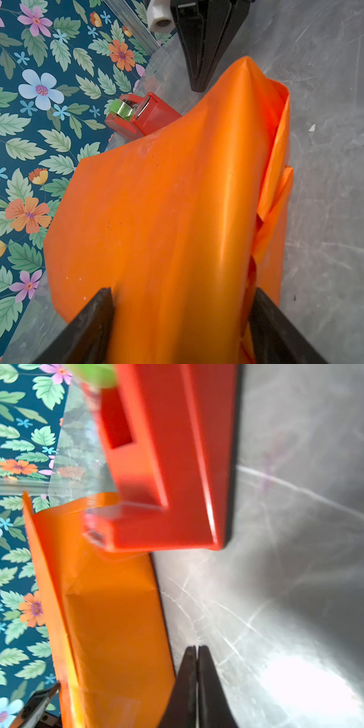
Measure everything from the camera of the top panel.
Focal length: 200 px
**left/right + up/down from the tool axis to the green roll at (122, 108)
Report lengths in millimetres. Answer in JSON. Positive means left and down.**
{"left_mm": 88, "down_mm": -46}

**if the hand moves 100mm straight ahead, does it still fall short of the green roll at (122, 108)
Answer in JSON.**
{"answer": true}

